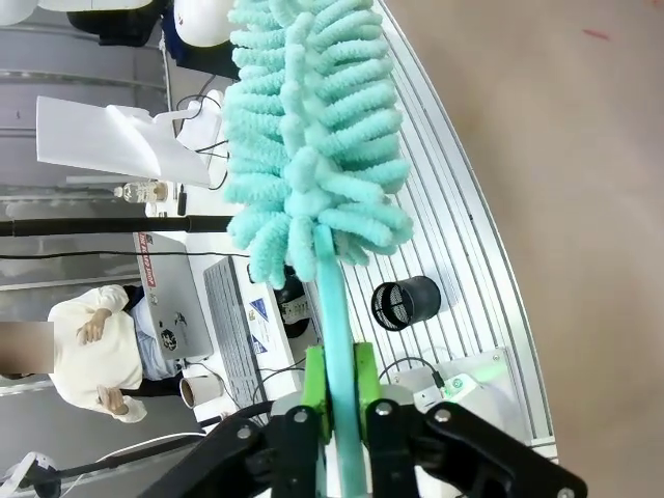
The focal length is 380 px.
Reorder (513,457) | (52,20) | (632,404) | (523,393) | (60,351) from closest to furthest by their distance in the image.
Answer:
(513,457), (632,404), (523,393), (60,351), (52,20)

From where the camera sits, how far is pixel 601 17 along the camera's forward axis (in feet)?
0.953

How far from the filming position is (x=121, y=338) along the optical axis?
4.499 ft

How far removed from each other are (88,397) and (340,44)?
5.571ft

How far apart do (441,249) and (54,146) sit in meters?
0.752

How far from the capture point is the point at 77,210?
2321 millimetres

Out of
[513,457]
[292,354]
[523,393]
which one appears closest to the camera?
[513,457]

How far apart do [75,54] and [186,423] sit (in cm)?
317.8

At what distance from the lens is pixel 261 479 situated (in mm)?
95

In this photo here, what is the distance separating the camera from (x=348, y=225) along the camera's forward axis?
133mm

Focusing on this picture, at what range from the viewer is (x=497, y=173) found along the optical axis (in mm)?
415

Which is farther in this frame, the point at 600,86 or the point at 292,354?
the point at 292,354

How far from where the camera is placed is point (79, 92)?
98.12 inches

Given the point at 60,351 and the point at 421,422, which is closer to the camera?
the point at 421,422

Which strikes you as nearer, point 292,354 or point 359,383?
point 359,383

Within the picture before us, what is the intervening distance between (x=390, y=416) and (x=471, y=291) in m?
0.534

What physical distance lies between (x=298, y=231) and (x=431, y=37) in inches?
18.32

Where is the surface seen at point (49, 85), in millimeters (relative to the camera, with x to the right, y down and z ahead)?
(-2365, -1423, 2243)

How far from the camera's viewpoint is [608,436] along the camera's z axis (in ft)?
1.053

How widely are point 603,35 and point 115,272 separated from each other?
3.268m

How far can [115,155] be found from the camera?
2.134ft

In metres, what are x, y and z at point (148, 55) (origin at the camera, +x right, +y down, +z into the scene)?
(-1.789, -1.953, 2.973)

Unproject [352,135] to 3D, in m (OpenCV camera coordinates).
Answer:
(0.007, -0.045, 0.133)
